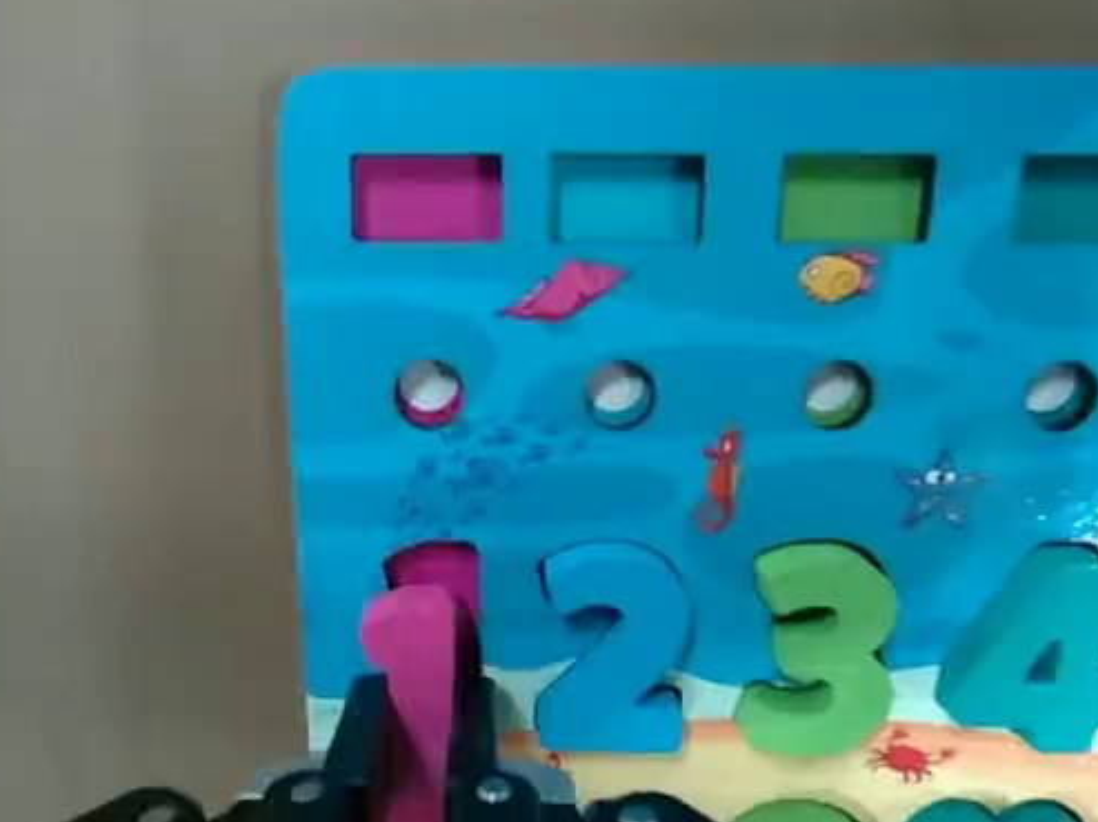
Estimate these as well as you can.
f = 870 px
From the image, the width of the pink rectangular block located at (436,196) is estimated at 1.5 cm.
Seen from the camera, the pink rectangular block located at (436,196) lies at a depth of 15.3 cm.
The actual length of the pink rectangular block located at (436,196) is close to 2.6 cm.
